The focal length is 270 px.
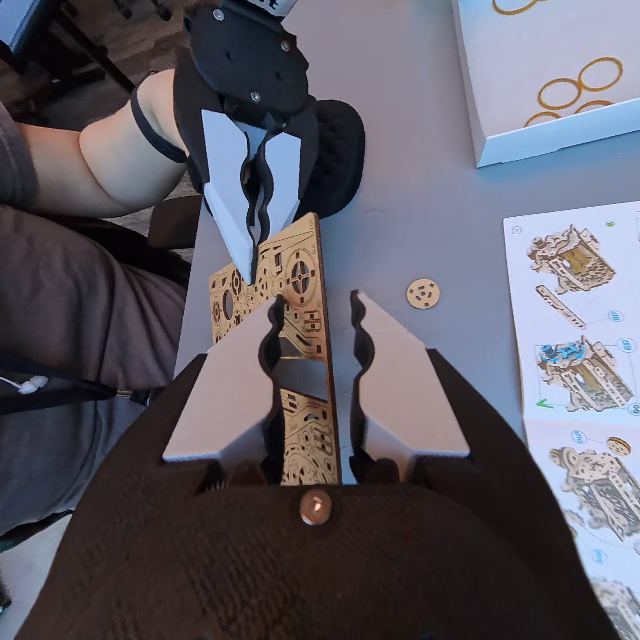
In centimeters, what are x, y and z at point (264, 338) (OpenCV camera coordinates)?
(-2.1, 0.7, 10.1)

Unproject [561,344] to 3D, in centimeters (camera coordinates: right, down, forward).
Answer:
(17.0, 1.7, 18.9)

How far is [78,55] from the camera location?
182.1 cm

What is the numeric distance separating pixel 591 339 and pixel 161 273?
2.338 ft

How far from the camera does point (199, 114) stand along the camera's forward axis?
15.5 centimetres

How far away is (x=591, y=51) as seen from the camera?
0.707ft

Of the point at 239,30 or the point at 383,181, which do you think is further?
the point at 383,181

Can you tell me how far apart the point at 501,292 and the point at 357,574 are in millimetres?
225

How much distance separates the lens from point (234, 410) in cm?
7.3

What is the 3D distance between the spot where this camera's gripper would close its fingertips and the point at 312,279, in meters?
0.023

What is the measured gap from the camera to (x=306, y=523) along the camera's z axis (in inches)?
1.91

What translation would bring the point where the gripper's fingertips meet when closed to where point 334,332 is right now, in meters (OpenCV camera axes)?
(0.015, 0.025, 0.097)

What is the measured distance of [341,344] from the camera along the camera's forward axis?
24.6 centimetres

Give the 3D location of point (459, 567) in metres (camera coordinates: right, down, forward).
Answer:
(0.022, 0.040, 0.043)

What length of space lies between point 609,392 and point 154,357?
44.2cm

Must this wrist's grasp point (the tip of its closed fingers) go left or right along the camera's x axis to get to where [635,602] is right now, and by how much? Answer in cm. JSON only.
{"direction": "right", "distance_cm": 18.8}

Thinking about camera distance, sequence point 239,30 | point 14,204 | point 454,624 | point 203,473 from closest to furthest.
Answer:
point 454,624 → point 203,473 → point 239,30 → point 14,204

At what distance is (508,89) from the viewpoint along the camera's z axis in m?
0.233

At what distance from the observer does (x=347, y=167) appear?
252mm

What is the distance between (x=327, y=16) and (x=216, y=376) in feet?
1.432

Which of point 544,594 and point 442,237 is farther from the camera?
point 442,237

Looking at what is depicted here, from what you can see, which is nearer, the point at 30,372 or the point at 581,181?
the point at 581,181

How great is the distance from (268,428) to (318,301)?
0.229ft

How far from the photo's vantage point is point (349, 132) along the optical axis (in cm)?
25.7

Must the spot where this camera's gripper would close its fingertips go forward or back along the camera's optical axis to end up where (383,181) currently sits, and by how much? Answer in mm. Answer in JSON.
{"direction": "forward", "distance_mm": 104}

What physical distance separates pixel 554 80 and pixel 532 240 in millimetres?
138

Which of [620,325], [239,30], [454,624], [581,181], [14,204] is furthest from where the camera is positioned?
[14,204]
